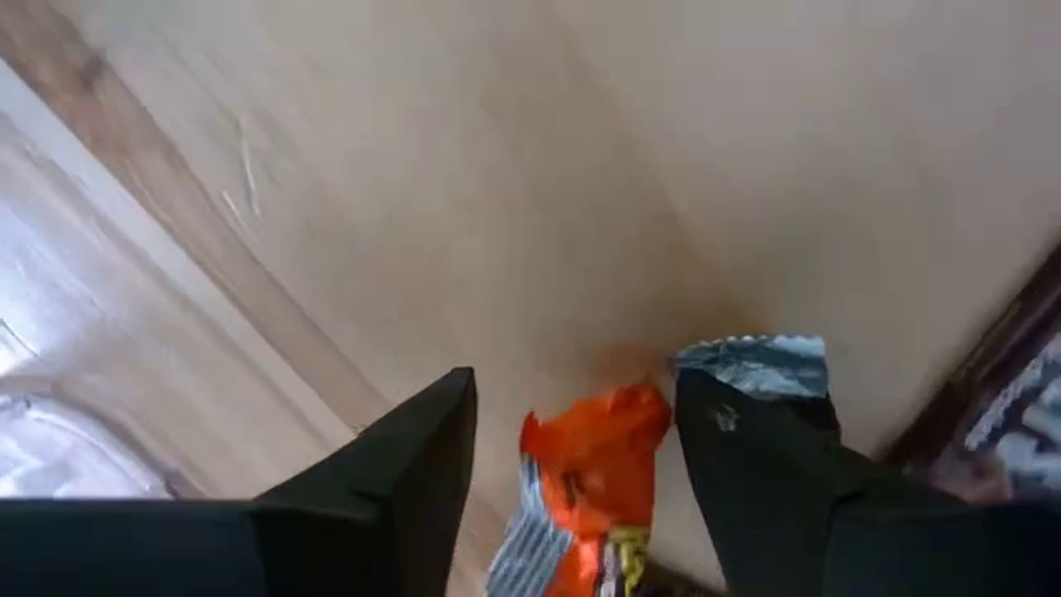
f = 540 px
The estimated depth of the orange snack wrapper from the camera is 10.0 centimetres.
